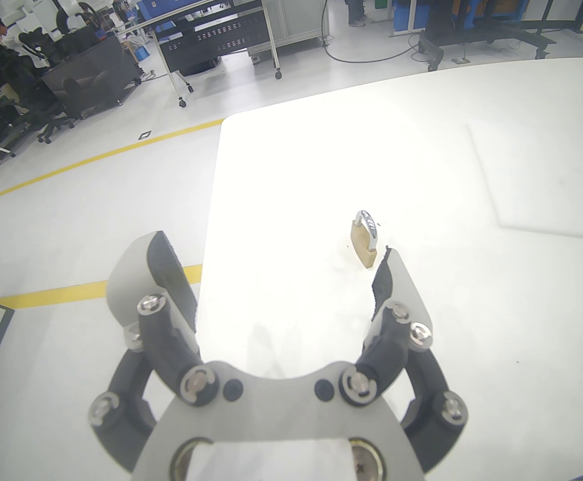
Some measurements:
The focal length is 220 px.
Who is nearer to the camera, the point at <68, 383> or the brass padlock at <365, 239>?
Answer:
the brass padlock at <365, 239>
What's the spatial distance between the brass padlock at <365, 239> and the point at <496, 450>? In metres, please. Round it.
Answer:
0.19 m
Less than 0.03 m between the lens and the point at <184, 354>? (yes/no)
Answer:
no
